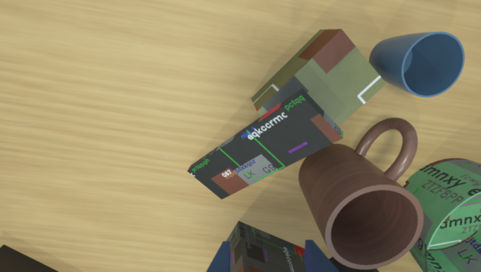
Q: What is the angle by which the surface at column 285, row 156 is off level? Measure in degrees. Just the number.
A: 29
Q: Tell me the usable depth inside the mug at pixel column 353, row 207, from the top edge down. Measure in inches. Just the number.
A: 3
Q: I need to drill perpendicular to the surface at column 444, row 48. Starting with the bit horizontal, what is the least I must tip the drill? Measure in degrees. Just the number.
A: 3
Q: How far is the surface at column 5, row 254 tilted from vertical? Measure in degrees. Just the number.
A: 0
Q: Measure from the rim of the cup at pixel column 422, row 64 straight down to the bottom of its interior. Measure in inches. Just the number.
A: 2
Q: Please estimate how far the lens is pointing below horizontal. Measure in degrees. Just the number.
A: 71
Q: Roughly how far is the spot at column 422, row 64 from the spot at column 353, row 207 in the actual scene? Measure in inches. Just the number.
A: 6
